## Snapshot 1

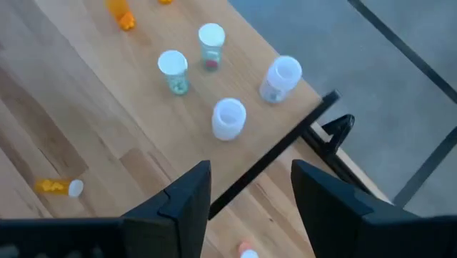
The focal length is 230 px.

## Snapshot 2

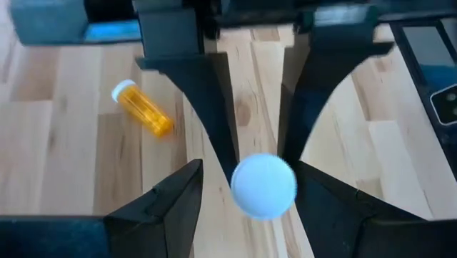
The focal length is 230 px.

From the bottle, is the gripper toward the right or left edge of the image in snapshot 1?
right
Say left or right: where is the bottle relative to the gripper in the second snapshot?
left
